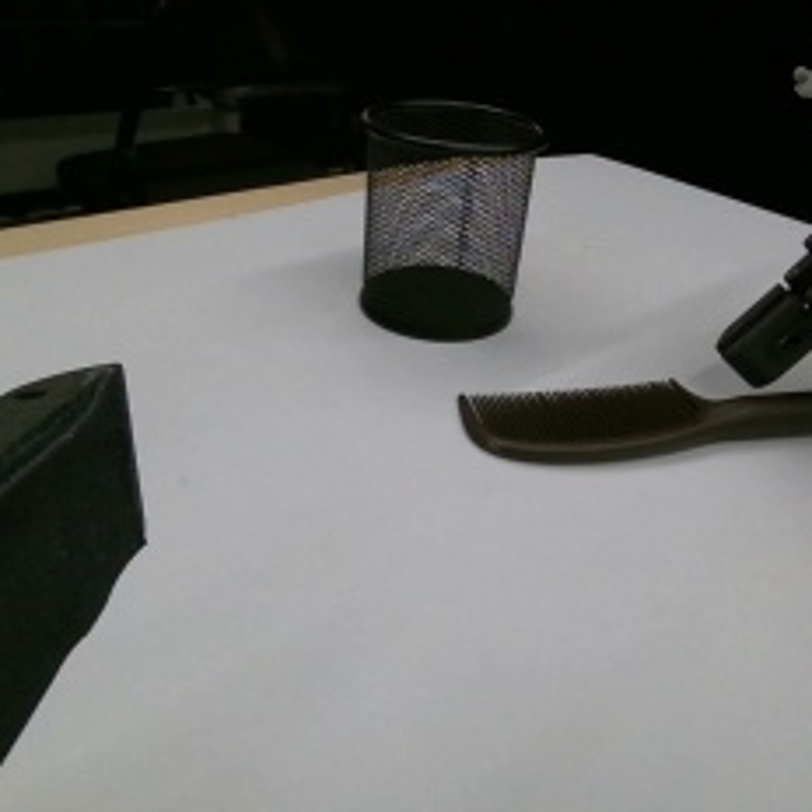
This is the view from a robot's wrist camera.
What would a ruler say the pen cup is, lengthwise? -> 13 centimetres
Quick check: how far is the comb at [642, 418] from the pen cup at [449, 152]? -> 14 centimetres
is the pen cup thinner than 10 centimetres across
Return a boolean. -> true
